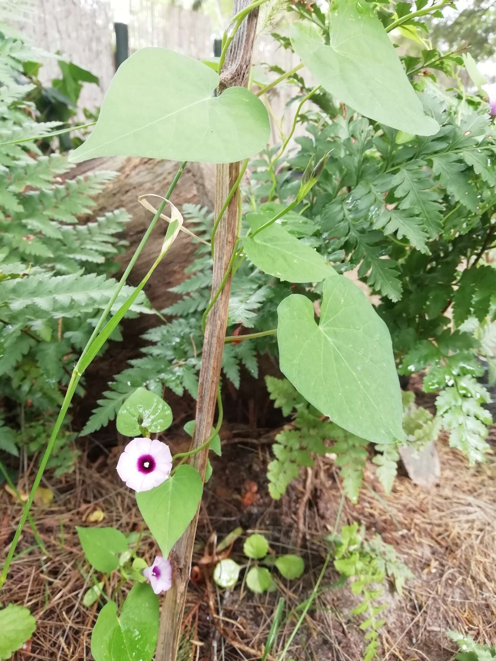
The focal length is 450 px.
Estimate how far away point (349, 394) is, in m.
0.27
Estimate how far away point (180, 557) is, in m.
0.36
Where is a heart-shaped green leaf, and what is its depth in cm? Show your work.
Position in the image: (174, 114)
Edge pixels: (101, 107), (268, 119)
Apparent size = √((268 - 101)² + (119 - 107)²) = 167 px
Real size ≈ 8.1 cm
Depth = focal length × real size / apparent size = 450 × 8.1 / 167 = 21.8 cm
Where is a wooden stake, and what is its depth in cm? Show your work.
Position in the image: (211, 338)
Edge pixels: (174, 657), (248, 0)
Apparent size = √((248 - 174)² + (657 - 0)²) = 661 px
Real size ≈ 49.4 cm
Depth = focal length × real size / apparent size = 450 × 49.4 / 661 = 33.6 cm
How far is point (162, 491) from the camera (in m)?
0.31
